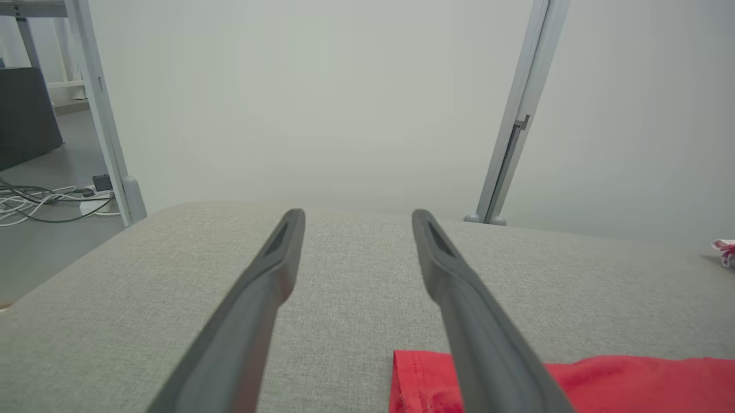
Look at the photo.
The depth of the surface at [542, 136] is 66.8 centimeters.
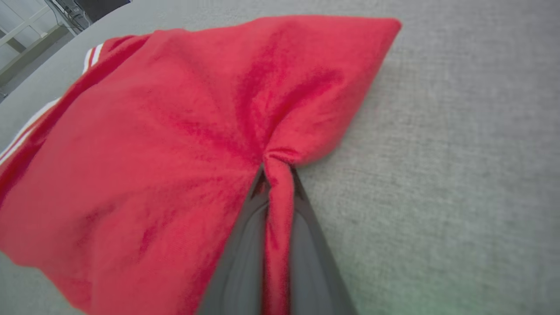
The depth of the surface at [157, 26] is 23.0 centimeters.
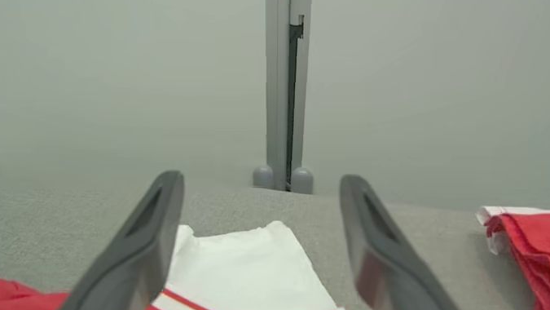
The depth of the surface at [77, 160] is 82.2 centimeters.
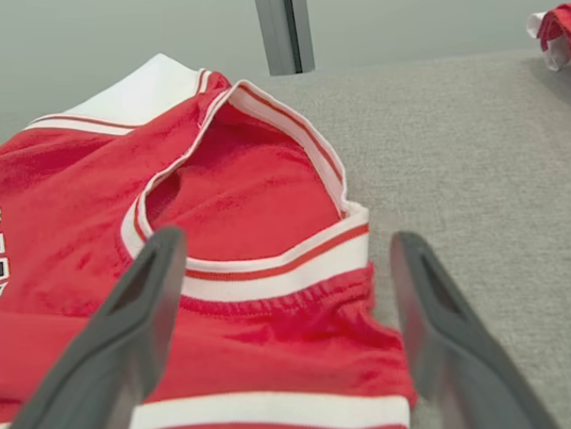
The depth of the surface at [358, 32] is 68.9 centimeters.
